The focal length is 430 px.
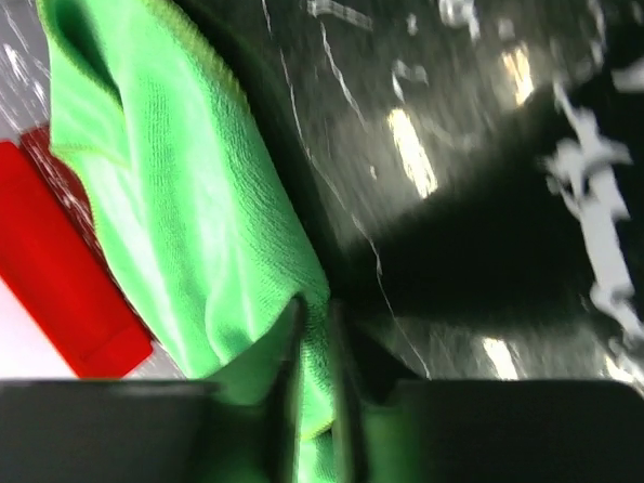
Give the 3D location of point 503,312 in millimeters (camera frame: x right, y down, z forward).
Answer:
(44, 17, 101)

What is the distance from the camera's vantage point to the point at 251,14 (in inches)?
4.23

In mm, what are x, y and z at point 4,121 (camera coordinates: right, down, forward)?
(-295, -111, 392)

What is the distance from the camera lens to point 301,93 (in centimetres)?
11.0

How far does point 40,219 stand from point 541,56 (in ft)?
1.493

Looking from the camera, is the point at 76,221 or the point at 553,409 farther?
the point at 76,221

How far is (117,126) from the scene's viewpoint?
18.8cm

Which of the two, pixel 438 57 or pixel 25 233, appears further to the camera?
pixel 25 233

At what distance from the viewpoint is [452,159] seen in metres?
0.090

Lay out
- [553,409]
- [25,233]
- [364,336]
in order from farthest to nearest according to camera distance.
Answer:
[25,233] → [364,336] → [553,409]

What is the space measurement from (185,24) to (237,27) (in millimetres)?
18

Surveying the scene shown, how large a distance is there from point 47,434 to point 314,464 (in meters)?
0.197

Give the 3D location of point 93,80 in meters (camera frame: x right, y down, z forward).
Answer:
(-0.092, -0.065, 0.171)

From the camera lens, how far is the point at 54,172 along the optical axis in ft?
1.192

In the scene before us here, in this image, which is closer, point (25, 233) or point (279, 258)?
point (279, 258)

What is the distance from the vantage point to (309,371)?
0.493 ft

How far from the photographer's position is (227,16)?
11.4cm

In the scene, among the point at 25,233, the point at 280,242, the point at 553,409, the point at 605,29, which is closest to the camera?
the point at 553,409

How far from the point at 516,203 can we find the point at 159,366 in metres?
0.530

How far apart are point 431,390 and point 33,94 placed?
336mm

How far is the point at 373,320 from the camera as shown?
0.142 m

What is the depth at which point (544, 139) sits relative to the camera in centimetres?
7.5

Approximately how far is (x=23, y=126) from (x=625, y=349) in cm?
42.2
